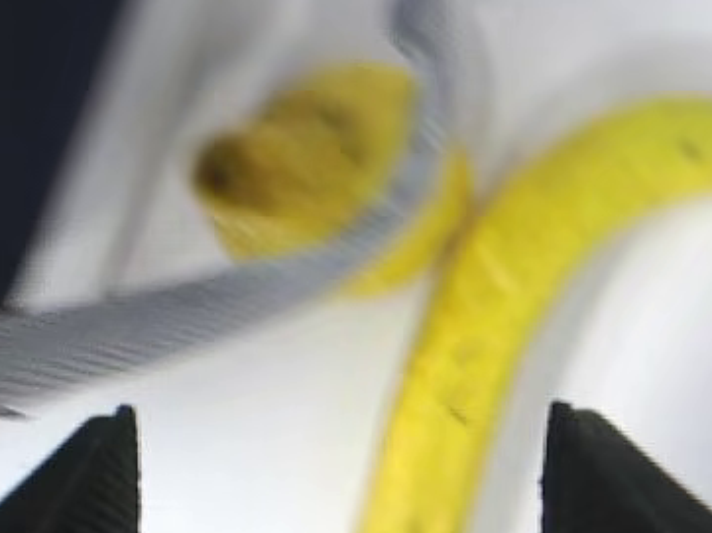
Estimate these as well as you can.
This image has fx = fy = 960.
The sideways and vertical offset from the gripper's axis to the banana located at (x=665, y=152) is 111 millimeters right and 21 millimeters down.
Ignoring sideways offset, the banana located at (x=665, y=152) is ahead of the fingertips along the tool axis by 201 millimeters.
